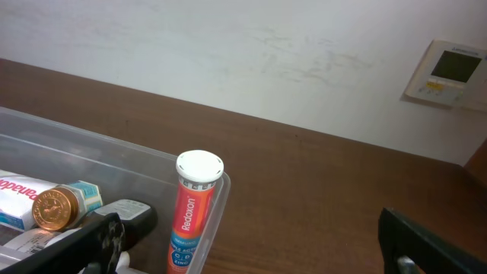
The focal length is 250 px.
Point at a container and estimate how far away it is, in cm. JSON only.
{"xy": [55, 152], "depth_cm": 27.1}
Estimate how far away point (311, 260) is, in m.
0.29
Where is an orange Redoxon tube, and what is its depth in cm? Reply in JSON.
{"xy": [198, 164], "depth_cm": 18.0}
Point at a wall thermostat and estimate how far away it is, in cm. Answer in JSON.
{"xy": [450, 73], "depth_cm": 53.4}
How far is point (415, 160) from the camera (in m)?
0.61
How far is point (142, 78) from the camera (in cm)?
61.4
